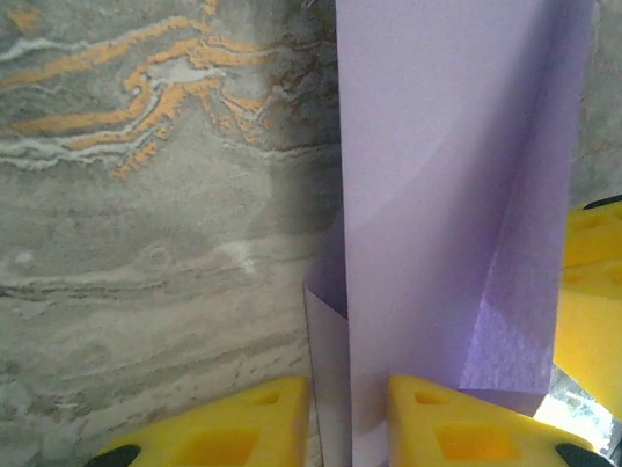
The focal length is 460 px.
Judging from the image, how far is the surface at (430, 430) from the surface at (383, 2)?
I get 6.9 cm.
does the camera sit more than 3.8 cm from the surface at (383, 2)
Yes.
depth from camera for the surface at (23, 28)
That's 5.5 cm.
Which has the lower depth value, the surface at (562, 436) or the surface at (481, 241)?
The surface at (562, 436) is nearer the lens.
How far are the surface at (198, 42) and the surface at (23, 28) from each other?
2.2 cm or so.
